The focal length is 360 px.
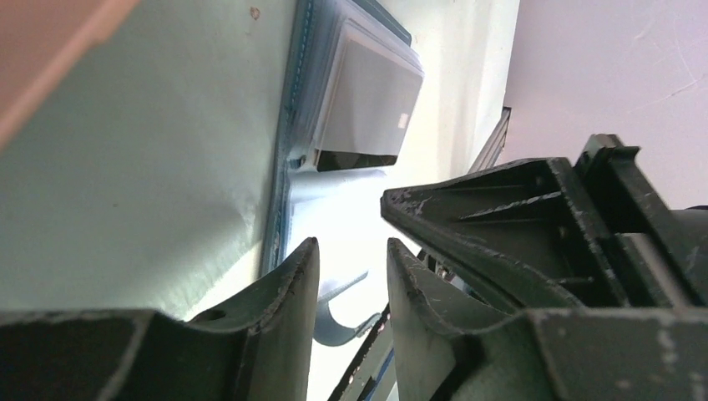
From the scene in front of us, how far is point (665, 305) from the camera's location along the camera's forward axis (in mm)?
108

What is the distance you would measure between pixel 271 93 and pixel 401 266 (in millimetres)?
78

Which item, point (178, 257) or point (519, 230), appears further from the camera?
point (519, 230)

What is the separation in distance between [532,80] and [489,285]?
591 millimetres

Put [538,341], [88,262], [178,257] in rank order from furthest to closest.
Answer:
[178,257], [88,262], [538,341]

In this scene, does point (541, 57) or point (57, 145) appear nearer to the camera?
point (57, 145)

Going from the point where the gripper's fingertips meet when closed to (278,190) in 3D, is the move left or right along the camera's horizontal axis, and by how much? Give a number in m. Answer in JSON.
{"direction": "left", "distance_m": 0.030}

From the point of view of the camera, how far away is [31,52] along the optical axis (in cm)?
7.2

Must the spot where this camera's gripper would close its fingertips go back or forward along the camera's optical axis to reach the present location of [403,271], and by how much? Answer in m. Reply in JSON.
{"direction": "back", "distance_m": 0.046}

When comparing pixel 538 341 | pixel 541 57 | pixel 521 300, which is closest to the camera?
pixel 538 341

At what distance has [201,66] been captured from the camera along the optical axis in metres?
0.105

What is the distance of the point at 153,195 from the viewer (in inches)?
4.01

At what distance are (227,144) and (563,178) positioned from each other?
0.138 meters

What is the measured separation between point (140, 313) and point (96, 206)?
7.2 centimetres

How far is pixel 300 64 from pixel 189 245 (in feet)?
0.254

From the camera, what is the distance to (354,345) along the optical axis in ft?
0.899

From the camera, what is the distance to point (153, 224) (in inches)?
4.10

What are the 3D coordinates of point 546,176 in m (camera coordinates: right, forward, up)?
(0.087, 0.163, 0.011)

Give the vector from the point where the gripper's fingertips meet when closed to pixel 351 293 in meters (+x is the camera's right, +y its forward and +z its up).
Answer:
(-0.002, 0.085, -0.042)

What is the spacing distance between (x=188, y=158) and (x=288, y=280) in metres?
0.049

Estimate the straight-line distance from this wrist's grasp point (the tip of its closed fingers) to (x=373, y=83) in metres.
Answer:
0.071

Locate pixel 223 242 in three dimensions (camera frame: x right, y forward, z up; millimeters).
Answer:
(-48, 130, -15)

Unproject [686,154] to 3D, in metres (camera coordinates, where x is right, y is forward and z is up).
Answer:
(0.525, 0.564, 0.074)

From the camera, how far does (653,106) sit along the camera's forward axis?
21.79 inches

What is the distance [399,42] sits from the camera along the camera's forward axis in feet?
0.570

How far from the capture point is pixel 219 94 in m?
0.113

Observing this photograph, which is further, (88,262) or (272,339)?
(88,262)
